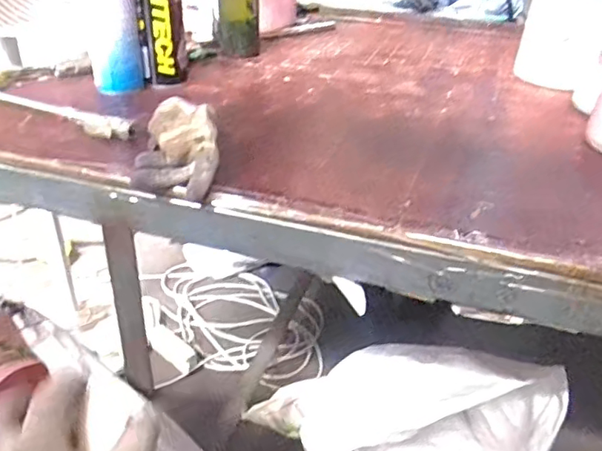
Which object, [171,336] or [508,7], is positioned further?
[508,7]

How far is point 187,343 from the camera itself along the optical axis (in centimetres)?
133.4

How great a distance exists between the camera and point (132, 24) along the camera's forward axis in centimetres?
73.6

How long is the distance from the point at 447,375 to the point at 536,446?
0.149 metres

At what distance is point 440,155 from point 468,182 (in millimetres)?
63

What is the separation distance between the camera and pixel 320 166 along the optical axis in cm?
58.2

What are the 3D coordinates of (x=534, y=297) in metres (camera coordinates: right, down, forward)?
(0.195, 0.060, 0.462)

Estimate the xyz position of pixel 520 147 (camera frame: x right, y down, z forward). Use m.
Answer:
(0.259, -0.092, 0.652)

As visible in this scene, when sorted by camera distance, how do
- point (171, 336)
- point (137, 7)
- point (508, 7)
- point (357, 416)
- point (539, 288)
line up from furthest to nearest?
point (508, 7) > point (171, 336) > point (357, 416) > point (137, 7) > point (539, 288)

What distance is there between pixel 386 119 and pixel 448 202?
0.223m

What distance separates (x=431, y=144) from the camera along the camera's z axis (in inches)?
25.15

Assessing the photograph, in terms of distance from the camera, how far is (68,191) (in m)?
0.580

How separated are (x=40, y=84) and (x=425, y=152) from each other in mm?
571

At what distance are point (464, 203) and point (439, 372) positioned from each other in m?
0.398

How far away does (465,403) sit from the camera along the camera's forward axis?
730mm

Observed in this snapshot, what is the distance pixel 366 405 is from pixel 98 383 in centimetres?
40.9

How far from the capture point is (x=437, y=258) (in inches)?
18.67

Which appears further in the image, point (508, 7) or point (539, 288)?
point (508, 7)

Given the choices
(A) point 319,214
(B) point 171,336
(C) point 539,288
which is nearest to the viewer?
(C) point 539,288

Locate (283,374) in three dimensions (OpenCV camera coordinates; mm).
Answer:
(-40, 346, 1283)

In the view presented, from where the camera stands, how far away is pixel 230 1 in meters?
0.906

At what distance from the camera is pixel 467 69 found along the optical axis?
938 millimetres
